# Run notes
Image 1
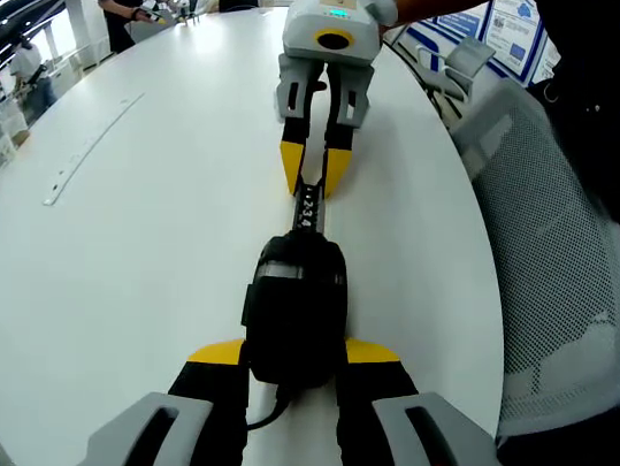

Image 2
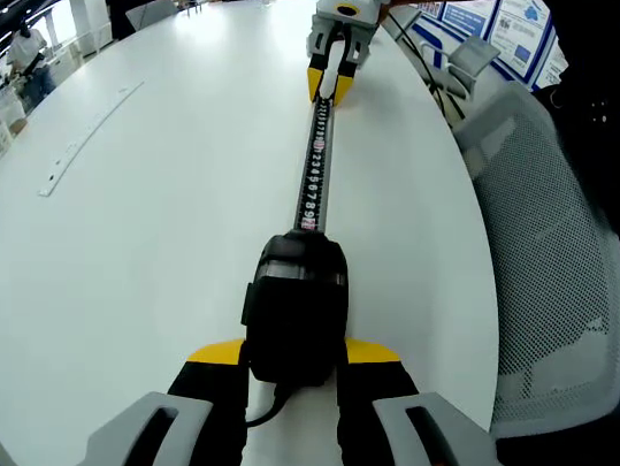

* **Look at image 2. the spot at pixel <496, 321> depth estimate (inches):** 7
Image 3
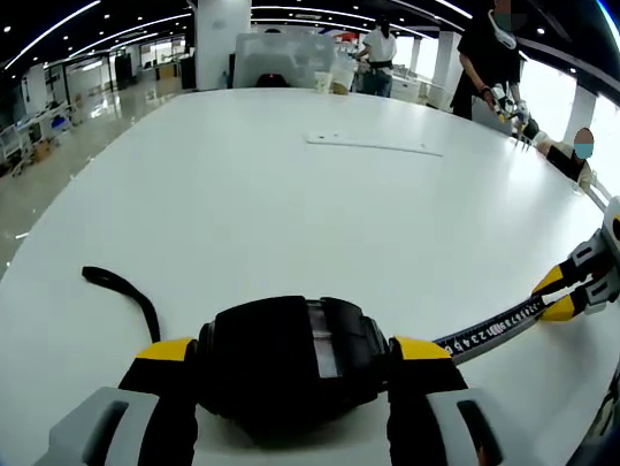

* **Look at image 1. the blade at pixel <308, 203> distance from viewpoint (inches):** 9
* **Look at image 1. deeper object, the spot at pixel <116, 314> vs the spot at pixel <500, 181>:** spot at pixel <500, 181>
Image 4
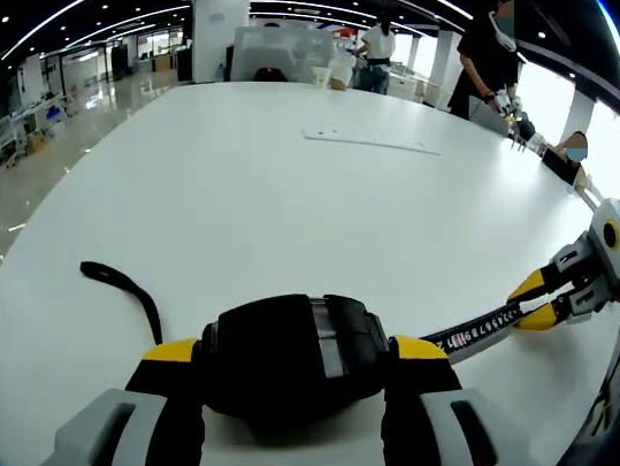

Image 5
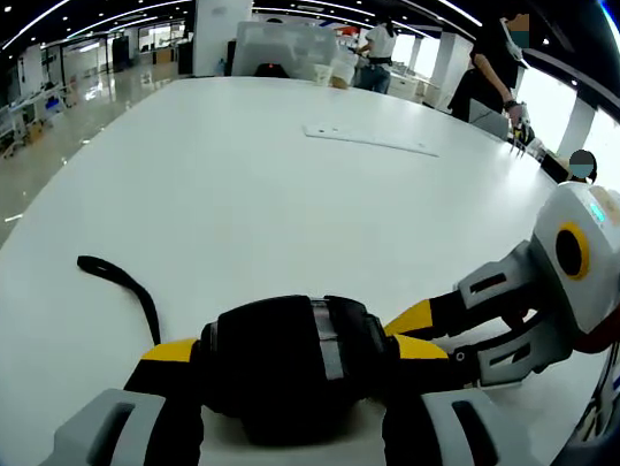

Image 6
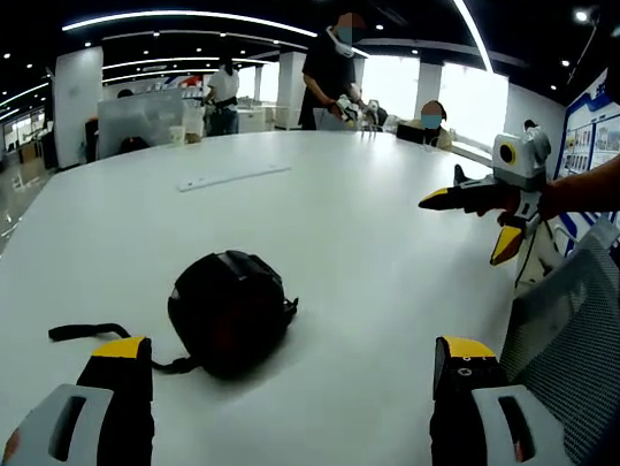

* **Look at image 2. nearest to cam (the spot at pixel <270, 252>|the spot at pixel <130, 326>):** spot at pixel <270, 252>
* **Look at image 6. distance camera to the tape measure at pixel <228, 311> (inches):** 5
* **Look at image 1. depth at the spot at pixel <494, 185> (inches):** 12
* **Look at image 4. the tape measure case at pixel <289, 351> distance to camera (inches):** 3
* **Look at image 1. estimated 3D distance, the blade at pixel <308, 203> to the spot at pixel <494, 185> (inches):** 12
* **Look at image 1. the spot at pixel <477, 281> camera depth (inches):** 8
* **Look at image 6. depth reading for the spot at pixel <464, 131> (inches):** 166
